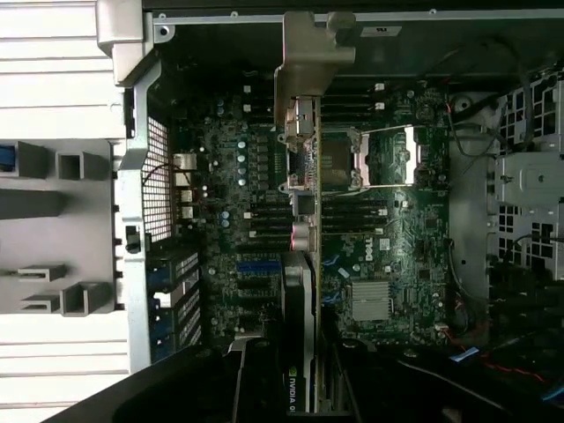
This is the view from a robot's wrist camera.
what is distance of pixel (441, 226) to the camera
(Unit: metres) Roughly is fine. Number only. 0.40
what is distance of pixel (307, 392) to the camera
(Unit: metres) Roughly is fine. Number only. 0.13
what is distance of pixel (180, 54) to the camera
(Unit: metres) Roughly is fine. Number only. 0.29
